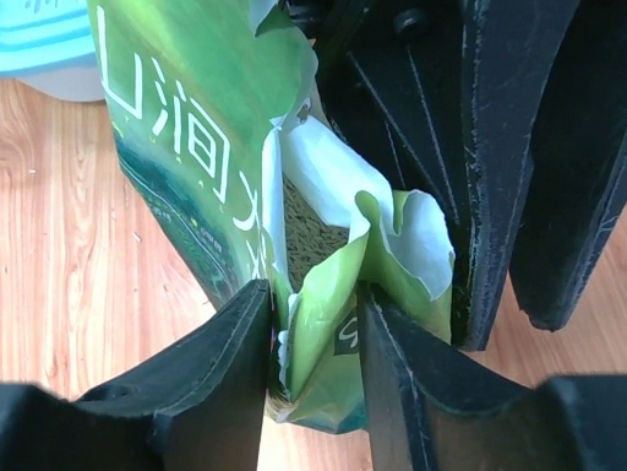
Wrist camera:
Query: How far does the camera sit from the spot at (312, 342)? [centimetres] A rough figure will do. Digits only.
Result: 12
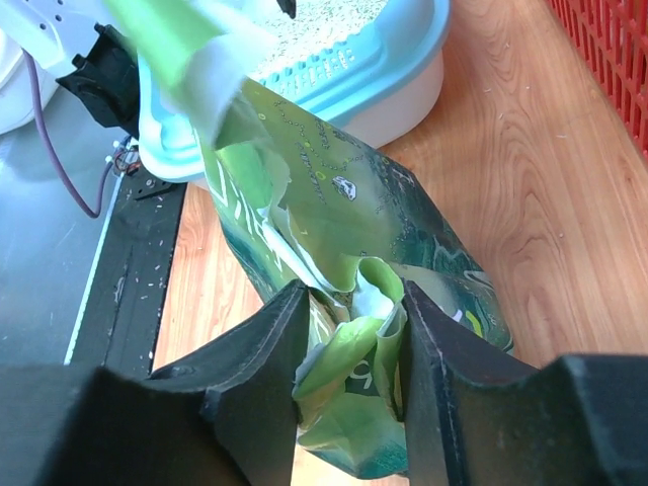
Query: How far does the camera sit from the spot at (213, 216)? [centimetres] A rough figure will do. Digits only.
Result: 50
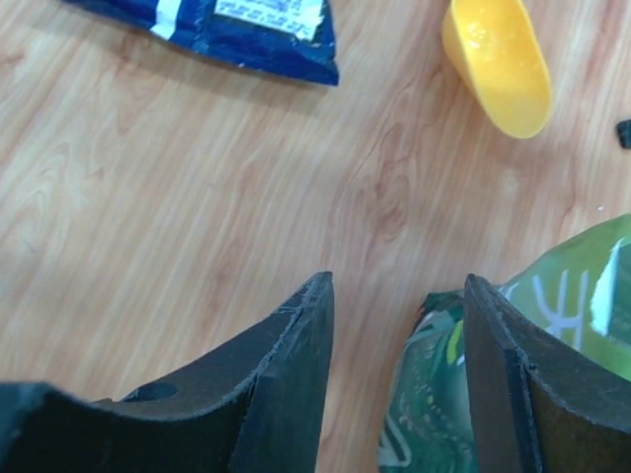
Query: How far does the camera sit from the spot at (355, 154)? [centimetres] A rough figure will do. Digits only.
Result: 36
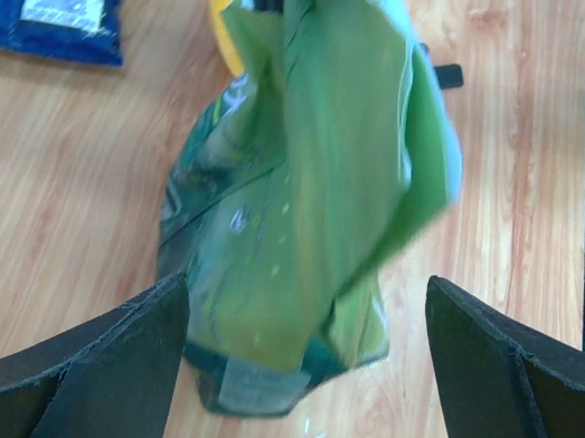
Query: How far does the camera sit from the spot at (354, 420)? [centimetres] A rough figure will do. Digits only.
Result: 35
